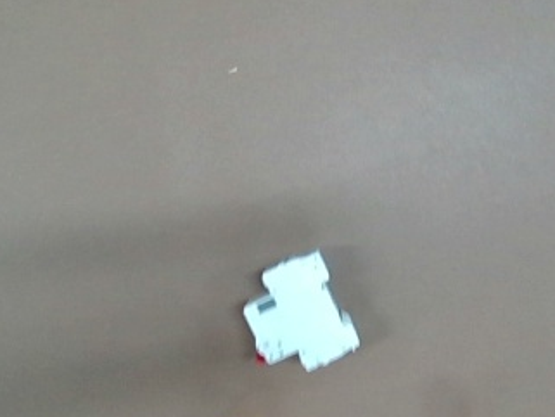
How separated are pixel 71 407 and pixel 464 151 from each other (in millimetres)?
359

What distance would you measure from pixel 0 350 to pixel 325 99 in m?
0.312

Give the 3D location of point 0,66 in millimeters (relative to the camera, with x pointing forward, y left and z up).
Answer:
(510, 199, 101)

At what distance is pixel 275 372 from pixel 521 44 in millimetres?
305

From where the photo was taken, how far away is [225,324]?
0.510 metres

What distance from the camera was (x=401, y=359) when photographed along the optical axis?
503 mm

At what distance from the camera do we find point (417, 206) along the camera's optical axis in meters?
0.496

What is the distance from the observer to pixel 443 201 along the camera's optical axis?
1.623 feet

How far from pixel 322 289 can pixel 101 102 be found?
211 mm

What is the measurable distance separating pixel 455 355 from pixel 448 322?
0.027 metres

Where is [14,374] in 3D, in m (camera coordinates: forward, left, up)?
(0.522, 0.202, -0.129)

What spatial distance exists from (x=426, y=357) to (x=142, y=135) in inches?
10.64

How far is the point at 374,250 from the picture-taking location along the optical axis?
50.0cm

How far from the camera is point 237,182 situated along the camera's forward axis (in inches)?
19.81

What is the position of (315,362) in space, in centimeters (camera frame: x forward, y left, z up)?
(47.3, -2.8, -11.1)

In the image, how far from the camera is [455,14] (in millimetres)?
486

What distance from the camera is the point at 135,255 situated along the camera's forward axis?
1.677 ft

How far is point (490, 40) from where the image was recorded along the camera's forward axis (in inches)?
19.12
